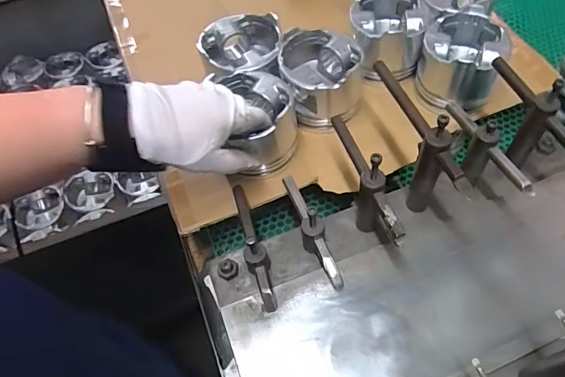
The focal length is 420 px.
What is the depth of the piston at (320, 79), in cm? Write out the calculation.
Edge pixels: (320, 29), (320, 128)
Physical size ~ 12.2 cm
Apparent size = 128 - 29 = 99 px
Depth = focal length * physical size / apparent size = 420 * 12.2 / 99 = 51.8 cm
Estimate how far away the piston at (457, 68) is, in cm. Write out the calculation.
Edge pixels: (465, 11), (465, 111)
Physical size ~ 12.8 cm
Apparent size = 111 - 11 = 100 px
Depth = focal length * physical size / apparent size = 420 * 12.8 / 100 = 53.8 cm
